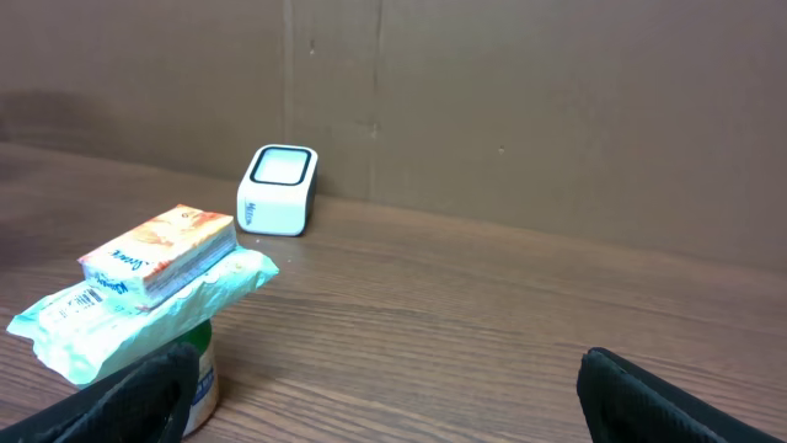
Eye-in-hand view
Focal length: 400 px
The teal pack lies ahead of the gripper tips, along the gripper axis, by 0.089 m.
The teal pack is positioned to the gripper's left.
